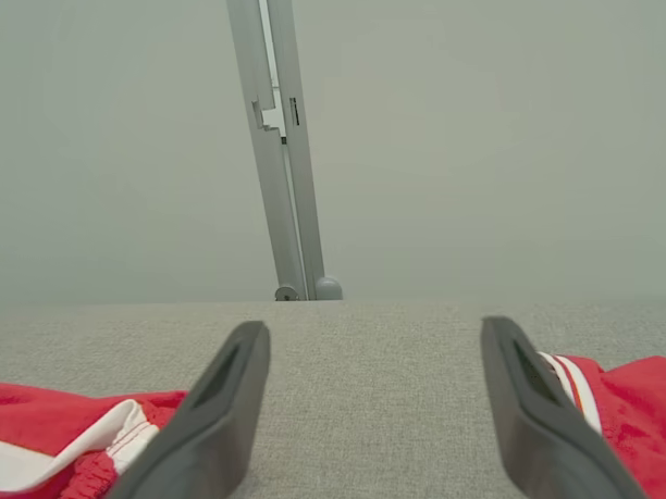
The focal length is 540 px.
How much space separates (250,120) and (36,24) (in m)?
0.302

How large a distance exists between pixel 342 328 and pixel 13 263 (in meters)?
0.698

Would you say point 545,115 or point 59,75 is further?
point 59,75

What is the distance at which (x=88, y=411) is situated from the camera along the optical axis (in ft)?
0.859

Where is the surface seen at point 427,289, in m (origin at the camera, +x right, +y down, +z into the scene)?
(0.140, 0.060, 0.783)

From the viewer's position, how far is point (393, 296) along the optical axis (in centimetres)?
80.0

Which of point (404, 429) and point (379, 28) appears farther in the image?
point (379, 28)

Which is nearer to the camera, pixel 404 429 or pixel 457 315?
pixel 404 429

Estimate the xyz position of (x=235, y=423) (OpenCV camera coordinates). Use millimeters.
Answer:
(-15, 27, 83)

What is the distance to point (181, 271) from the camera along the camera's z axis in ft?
2.734

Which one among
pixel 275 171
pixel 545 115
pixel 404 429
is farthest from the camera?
pixel 275 171

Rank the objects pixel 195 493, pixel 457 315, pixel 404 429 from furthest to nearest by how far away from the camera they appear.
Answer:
pixel 457 315 → pixel 404 429 → pixel 195 493

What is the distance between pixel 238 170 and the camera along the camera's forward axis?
0.755 metres

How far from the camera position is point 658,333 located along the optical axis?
0.383 m

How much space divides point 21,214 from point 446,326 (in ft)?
2.363

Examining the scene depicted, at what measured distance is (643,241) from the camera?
0.697 metres

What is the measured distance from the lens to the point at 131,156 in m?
0.776

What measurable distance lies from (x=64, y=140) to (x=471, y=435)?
71.9 cm

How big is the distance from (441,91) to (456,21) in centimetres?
8.0

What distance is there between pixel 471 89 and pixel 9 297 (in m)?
0.801

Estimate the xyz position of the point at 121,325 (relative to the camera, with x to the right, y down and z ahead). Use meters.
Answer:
(-0.182, 0.066, 0.470)

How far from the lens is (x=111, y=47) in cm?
72.2

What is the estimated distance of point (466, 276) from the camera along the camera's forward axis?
2.509 feet
